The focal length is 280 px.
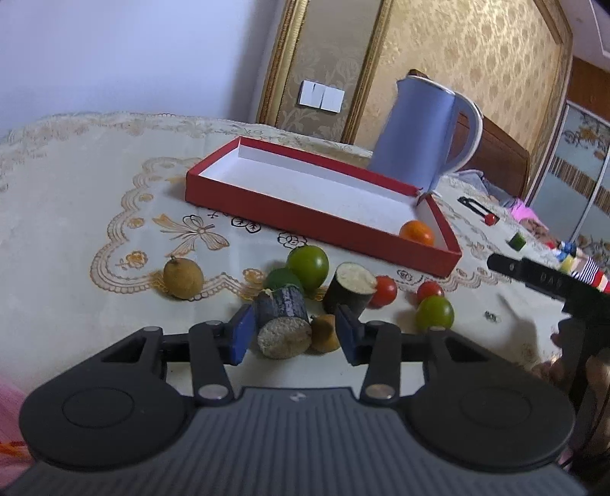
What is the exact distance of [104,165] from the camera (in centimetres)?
31.4

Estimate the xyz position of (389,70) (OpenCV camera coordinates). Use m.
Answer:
(0.383, -0.715, 0.988)

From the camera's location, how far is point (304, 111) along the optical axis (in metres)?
0.925

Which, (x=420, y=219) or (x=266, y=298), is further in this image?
(x=420, y=219)

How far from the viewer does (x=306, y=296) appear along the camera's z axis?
221 mm

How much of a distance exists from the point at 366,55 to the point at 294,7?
341mm

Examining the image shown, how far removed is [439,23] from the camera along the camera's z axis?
920 mm

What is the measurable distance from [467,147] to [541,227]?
151.7 cm

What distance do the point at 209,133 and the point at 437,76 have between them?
1191mm

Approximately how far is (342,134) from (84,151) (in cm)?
91.2

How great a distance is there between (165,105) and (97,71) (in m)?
0.288

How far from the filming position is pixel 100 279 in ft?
0.561

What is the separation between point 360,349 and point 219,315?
0.113 metres

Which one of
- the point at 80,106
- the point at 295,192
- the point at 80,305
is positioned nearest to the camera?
the point at 80,305

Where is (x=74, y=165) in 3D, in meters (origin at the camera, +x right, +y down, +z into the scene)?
(-0.310, -0.105, 0.295)

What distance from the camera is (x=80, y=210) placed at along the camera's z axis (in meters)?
0.227

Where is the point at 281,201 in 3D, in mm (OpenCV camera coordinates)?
(-15, -38, 269)

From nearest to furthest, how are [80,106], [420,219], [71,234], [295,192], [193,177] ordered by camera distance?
[71,234] < [193,177] < [295,192] < [420,219] < [80,106]

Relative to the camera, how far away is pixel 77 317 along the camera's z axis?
139 millimetres

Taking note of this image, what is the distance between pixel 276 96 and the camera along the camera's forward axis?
843 mm

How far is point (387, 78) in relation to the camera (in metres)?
1.009

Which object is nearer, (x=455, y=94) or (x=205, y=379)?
(x=205, y=379)

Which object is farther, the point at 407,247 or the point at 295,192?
the point at 295,192
